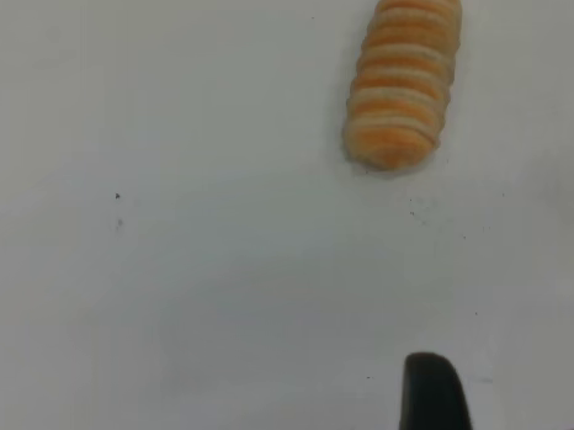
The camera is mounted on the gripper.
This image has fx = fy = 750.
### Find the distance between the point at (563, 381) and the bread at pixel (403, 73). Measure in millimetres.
210 mm.

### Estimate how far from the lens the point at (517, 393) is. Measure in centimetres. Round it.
42 cm.

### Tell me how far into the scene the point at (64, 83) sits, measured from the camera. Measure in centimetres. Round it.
55 cm.

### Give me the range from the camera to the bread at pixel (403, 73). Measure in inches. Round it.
19 in.

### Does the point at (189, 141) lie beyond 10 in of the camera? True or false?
True.

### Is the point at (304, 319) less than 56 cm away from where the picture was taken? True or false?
True.

